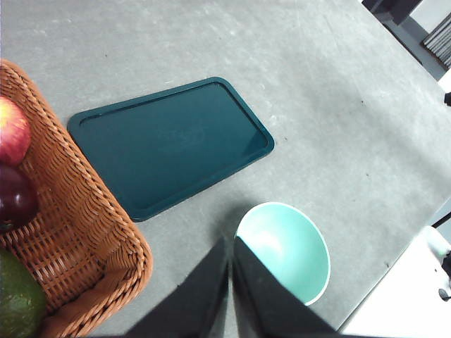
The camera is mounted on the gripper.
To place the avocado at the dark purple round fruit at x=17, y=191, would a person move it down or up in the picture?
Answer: Up.
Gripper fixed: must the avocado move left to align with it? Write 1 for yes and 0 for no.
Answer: 0
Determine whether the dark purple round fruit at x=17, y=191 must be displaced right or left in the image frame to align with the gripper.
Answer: Right.
